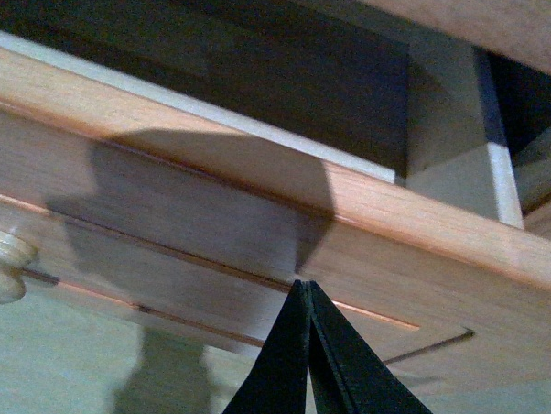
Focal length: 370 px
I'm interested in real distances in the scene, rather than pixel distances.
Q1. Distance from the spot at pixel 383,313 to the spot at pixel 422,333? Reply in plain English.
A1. Measured in 3D, the distance from the spot at pixel 422,333 to the spot at pixel 383,313 is 1.8 centimeters.

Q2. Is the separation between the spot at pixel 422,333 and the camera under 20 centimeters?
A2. yes

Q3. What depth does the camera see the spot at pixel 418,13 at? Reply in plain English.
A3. The distance between the lens and the spot at pixel 418,13 is 9.9 centimeters.

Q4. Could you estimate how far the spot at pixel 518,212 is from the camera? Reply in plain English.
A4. The spot at pixel 518,212 is at a depth of 14.0 centimeters.

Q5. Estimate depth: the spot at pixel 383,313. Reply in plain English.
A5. The distance between the camera and the spot at pixel 383,313 comes out to 10.9 centimeters.

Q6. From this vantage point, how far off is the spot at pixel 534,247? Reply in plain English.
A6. The spot at pixel 534,247 has a depth from the camera of 8.4 centimeters.

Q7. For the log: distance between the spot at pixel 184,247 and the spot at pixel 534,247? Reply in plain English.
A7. As the crow flies, the spot at pixel 184,247 to the spot at pixel 534,247 is 8.8 centimeters.

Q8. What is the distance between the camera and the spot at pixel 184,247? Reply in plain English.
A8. The distance from the camera to the spot at pixel 184,247 is 10.3 centimeters.

